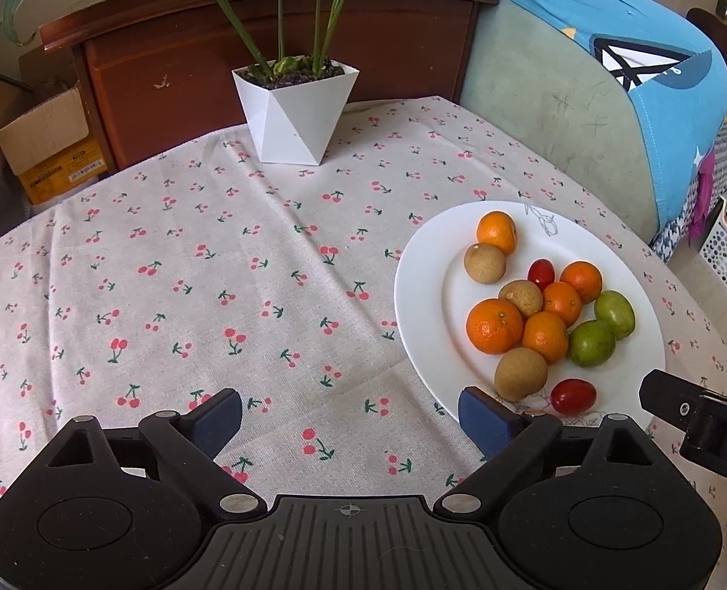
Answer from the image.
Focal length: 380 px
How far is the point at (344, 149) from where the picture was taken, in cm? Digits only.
35
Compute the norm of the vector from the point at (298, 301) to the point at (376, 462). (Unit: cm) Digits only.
11
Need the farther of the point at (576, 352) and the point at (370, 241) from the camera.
point at (370, 241)
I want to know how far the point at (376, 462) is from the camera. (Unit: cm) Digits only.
17
